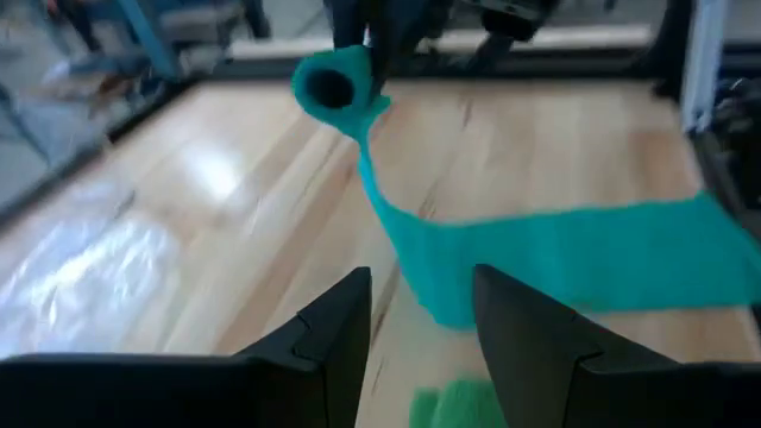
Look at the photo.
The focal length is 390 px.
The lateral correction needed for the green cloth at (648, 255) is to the right.
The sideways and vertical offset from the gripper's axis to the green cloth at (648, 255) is 19.1 cm to the right and 7.1 cm down.
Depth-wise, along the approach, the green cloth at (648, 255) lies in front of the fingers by 16.7 cm.
